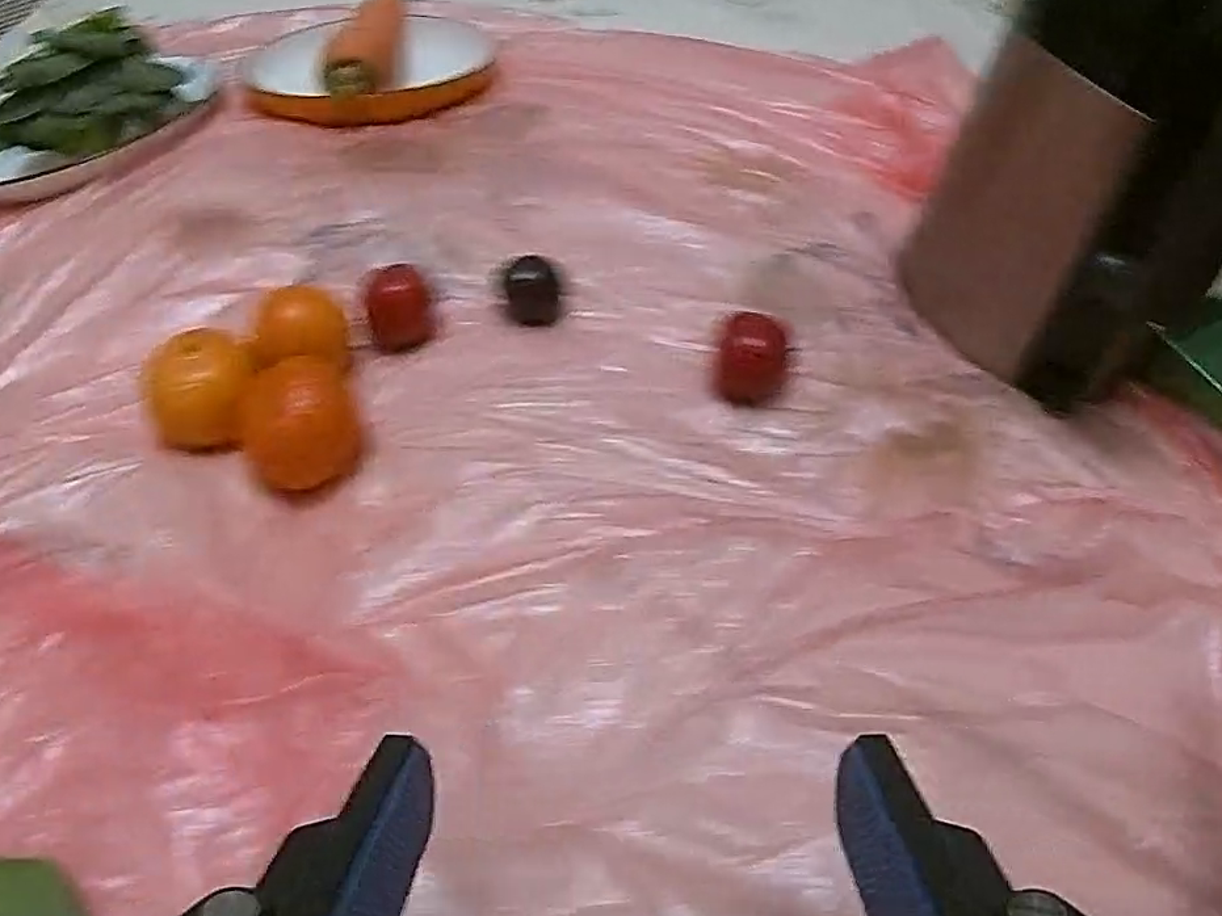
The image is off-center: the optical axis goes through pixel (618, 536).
How is the carrot positioned relative to the camera? Give its x, y, z in millimeters, where the axes are x right, y down, z forward. -> (-150, -277, 391)
Estimate the offset from the camera to the red apple in millimeters, expressed along x right, y down, z forward. -> (45, -67, 284)
Along the camera axes (x right, y down, z forward), how far is the dark plum from the camera in each direction? Give signed values in millimeters. -> (-38, -98, 304)
